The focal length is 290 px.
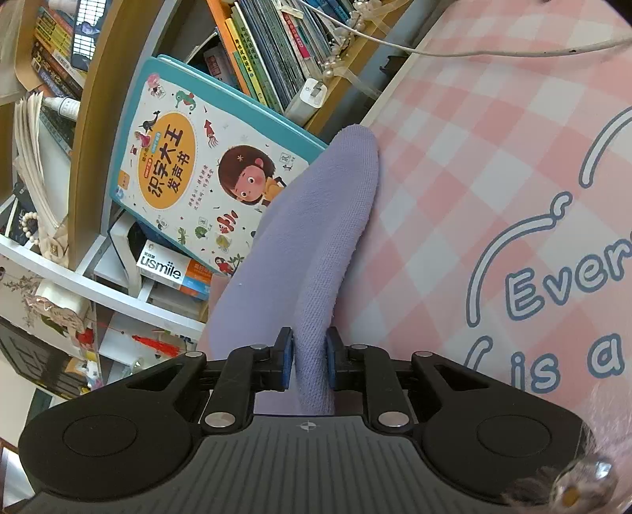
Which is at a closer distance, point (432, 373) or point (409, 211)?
point (432, 373)

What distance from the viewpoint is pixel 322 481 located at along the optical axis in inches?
1.60

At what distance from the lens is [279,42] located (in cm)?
29.2

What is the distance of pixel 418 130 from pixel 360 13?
7.47 inches

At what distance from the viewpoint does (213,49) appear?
0.304 metres

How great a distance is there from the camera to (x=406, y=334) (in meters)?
0.132

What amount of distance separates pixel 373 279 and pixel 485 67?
156 millimetres

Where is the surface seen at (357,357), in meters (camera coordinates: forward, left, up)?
(0.095, -0.017, -0.031)

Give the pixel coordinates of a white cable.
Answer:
(474, 51)

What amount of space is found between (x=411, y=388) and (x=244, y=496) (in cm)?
6.1

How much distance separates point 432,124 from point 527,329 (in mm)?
145

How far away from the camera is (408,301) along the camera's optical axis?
0.454 ft

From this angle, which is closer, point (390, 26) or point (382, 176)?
point (382, 176)

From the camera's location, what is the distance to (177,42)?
349 millimetres

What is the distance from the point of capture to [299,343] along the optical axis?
0.117 meters

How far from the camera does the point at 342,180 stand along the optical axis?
183 millimetres

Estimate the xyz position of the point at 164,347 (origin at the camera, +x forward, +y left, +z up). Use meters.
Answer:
(0.625, 0.336, -0.198)

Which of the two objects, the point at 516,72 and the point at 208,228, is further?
the point at 208,228

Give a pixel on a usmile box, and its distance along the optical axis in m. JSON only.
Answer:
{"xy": [174, 273], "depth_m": 0.474}
